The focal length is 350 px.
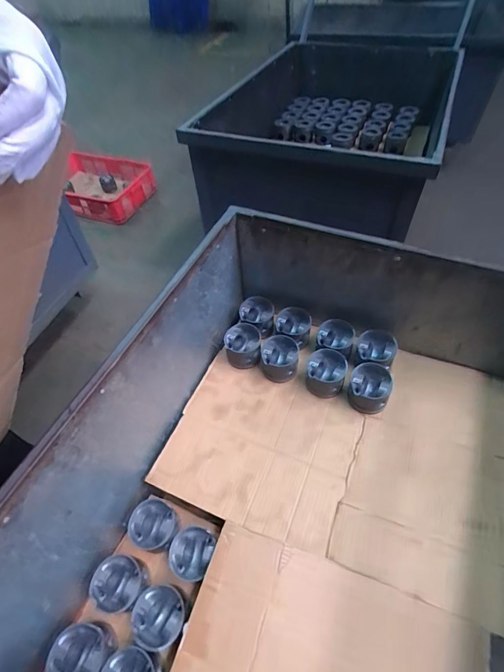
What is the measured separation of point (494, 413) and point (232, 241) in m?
0.69

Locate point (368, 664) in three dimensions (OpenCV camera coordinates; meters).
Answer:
(0.178, 0.503, 0.538)

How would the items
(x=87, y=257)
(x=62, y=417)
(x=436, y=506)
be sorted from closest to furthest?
(x=62, y=417)
(x=436, y=506)
(x=87, y=257)

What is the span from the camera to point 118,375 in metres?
0.57

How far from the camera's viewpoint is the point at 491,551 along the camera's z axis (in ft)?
2.02

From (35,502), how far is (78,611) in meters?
0.34

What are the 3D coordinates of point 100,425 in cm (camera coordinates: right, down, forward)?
(-24.1, 14.2, 55.9)

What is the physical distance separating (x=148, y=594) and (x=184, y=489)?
0.584 ft

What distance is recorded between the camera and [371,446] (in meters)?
0.74

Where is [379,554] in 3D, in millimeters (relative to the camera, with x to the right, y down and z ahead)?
(226, 387, 623)

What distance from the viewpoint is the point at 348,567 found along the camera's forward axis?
0.61 meters

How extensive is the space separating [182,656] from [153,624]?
0.09m

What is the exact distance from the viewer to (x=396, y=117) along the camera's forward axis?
1.57 metres

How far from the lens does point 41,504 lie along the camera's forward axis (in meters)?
0.49

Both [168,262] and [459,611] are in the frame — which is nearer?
[459,611]

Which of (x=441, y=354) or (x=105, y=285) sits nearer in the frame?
(x=441, y=354)

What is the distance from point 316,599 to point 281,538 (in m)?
0.10

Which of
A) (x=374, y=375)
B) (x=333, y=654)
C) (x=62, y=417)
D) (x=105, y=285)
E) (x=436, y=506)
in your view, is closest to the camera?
(x=62, y=417)

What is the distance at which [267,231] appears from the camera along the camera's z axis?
783mm

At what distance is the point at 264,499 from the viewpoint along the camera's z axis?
2.293 feet

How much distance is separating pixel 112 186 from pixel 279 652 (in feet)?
7.21

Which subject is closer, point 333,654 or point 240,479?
point 333,654

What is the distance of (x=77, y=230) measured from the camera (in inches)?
52.14
